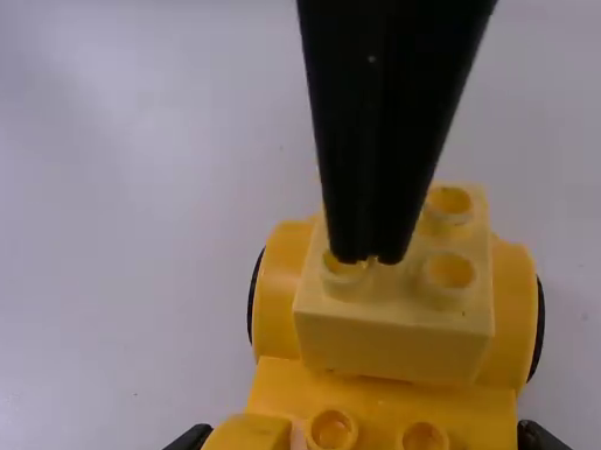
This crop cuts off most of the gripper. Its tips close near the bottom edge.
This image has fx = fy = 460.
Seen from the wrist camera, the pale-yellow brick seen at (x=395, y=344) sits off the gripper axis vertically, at 3.0 cm up.
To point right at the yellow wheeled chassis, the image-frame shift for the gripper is up.
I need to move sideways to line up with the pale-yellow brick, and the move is 0.5 cm right.
